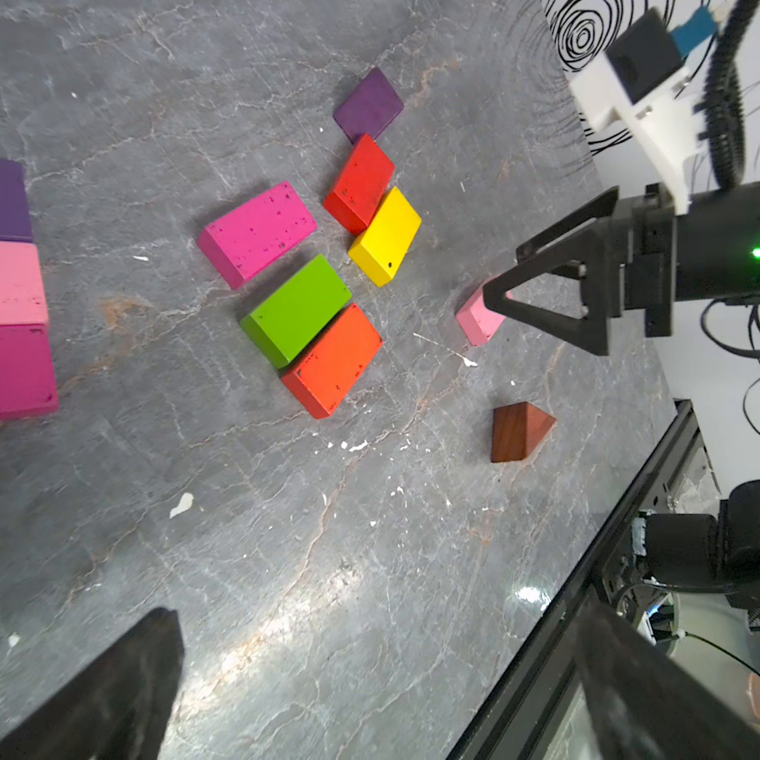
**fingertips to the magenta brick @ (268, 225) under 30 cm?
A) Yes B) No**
A)

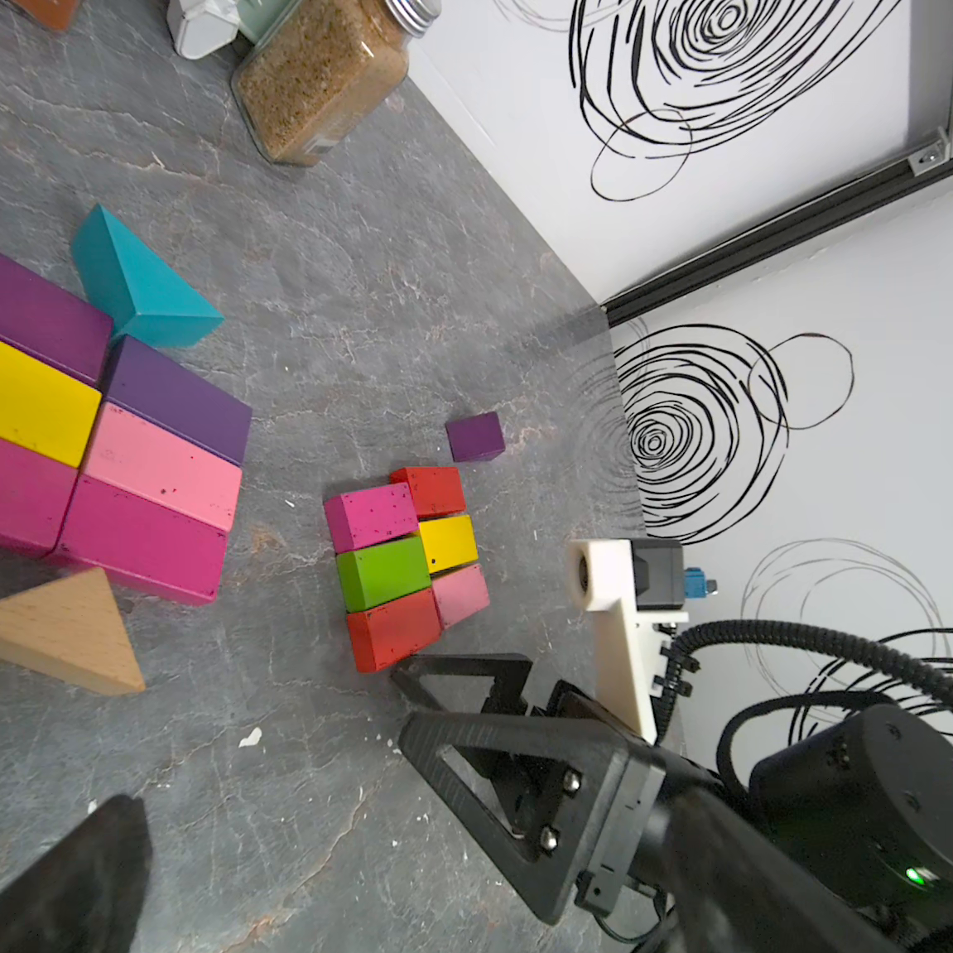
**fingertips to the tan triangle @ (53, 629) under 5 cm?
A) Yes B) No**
B)

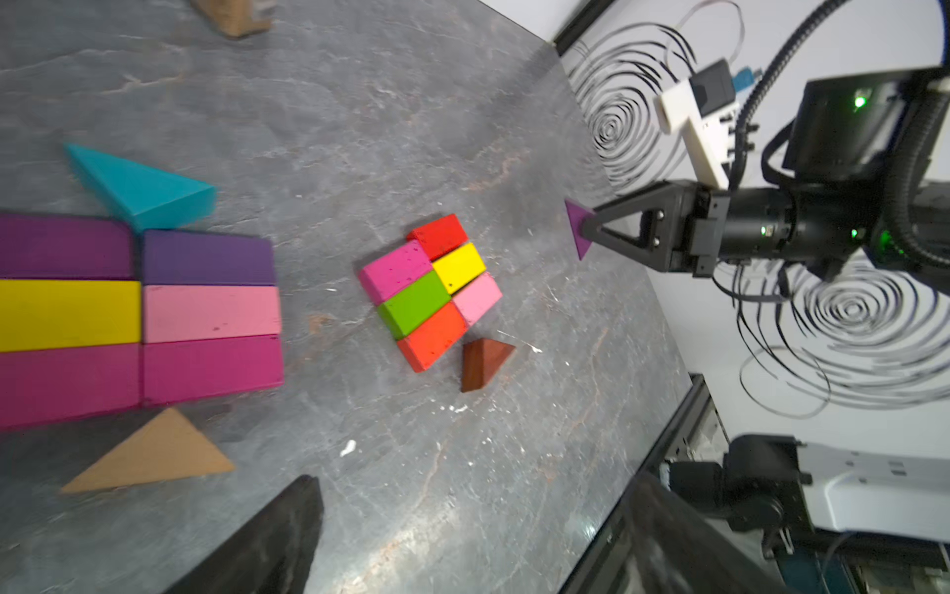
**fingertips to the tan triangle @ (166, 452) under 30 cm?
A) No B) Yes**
B)

